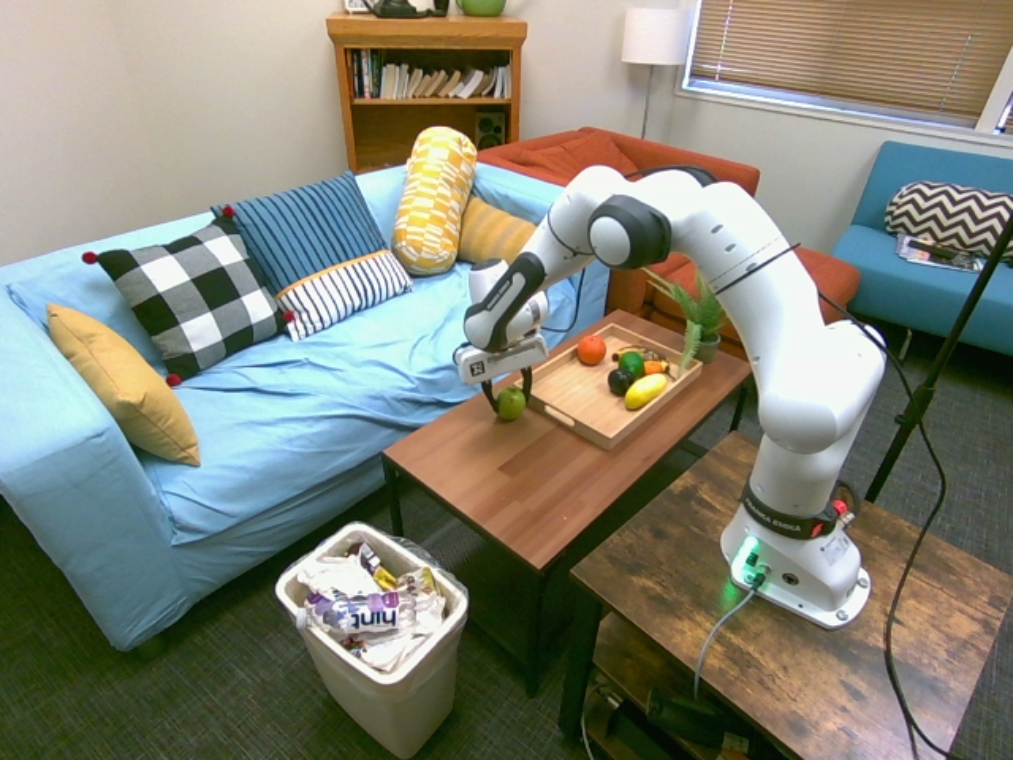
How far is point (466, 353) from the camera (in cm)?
132.5
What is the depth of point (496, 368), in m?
1.356
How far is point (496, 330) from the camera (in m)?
1.136
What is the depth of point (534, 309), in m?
1.196
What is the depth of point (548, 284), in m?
1.052
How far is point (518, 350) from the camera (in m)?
1.357
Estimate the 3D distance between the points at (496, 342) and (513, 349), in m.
0.199
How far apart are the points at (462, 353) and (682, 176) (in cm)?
60.7
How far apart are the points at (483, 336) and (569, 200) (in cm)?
30.6
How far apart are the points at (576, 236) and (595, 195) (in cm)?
7.5
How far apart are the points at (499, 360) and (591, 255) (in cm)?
40.0
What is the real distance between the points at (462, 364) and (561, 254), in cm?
40.1
